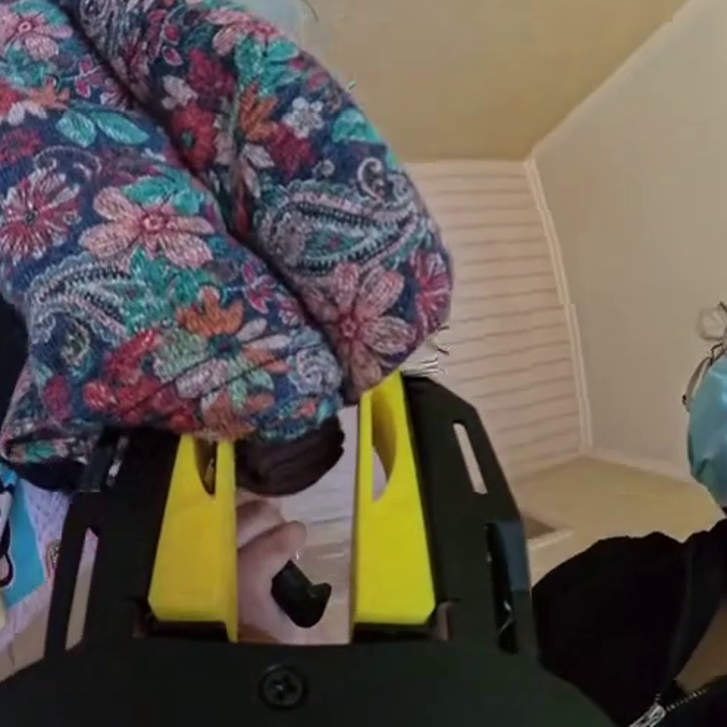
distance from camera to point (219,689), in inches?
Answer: 1.7 inches
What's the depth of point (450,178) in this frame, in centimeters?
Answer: 235.2 centimeters
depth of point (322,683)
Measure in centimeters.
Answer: 4.6 centimeters
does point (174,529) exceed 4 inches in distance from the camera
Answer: no
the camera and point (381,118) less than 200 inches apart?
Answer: yes
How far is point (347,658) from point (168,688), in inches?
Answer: 1.0 inches
